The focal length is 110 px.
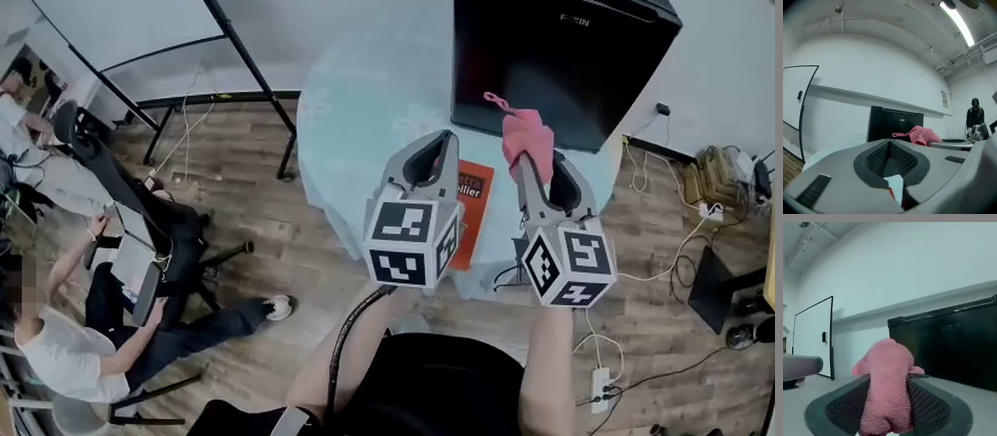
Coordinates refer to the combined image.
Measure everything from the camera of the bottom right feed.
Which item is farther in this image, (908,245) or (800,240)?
(800,240)

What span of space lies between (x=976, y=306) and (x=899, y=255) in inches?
38.03

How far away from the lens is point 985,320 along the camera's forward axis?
9.41 inches

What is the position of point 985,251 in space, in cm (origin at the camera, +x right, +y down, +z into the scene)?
(74.6, -57.8, 60.5)

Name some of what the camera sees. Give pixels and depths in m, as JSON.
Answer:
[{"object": "pink cloth", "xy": [886, 378], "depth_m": 0.094}]

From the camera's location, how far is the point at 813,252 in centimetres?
181.2

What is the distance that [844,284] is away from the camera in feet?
4.256

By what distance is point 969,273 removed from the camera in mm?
672

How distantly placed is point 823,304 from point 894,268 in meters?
0.913

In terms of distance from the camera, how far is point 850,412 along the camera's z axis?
71 millimetres

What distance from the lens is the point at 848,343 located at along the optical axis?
136.3cm

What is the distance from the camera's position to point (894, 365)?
0.335 feet

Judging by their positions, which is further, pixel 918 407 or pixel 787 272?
pixel 787 272

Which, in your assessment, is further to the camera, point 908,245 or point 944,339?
point 908,245

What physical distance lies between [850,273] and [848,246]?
1.846ft

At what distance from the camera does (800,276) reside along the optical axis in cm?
229.4

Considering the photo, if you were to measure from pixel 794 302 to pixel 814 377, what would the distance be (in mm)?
1882

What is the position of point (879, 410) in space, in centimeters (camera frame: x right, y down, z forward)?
(-0.8, 6.4, 8.1)
